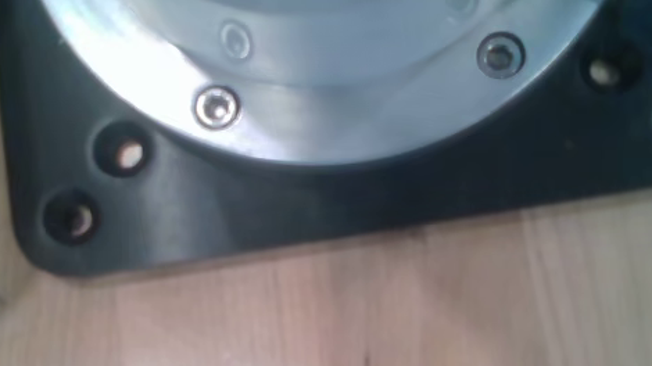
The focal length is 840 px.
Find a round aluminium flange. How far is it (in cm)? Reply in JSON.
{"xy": [344, 25], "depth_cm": 10.7}
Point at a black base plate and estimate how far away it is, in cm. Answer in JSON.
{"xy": [569, 142], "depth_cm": 16.1}
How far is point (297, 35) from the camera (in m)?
0.111
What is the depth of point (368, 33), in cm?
11.1
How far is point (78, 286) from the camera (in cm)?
17.7
